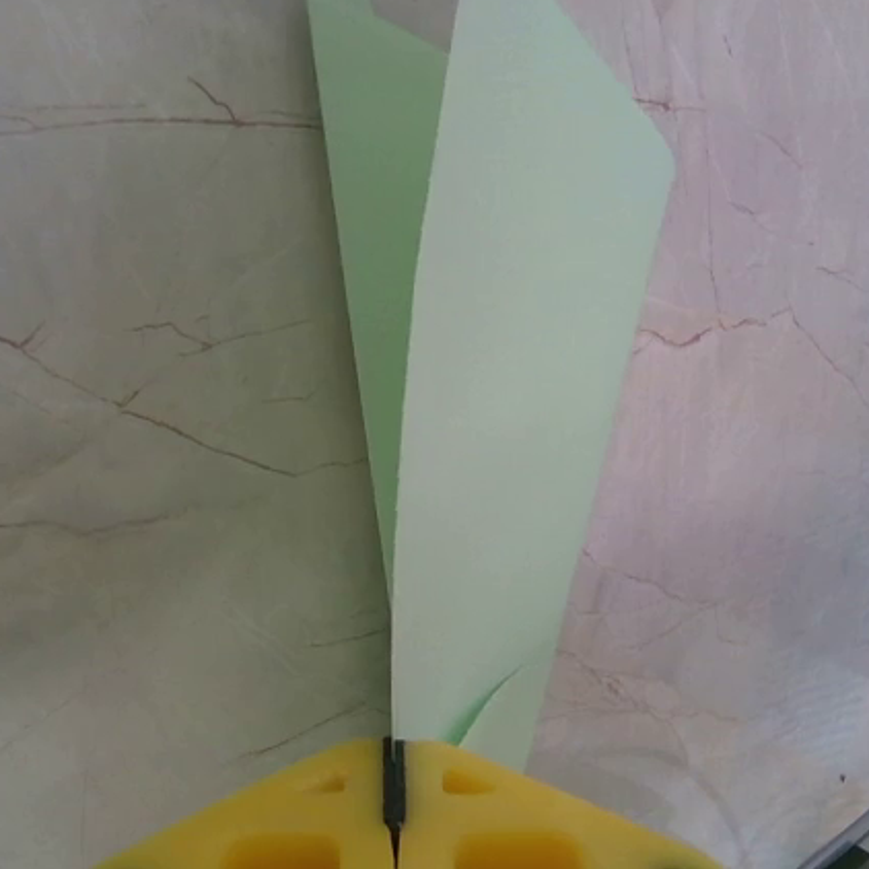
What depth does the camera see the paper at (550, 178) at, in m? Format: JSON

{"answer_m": 0.14}

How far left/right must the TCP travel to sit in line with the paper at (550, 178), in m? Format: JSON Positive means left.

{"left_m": -0.03}

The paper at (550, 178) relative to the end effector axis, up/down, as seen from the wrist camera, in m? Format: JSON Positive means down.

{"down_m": -0.06}

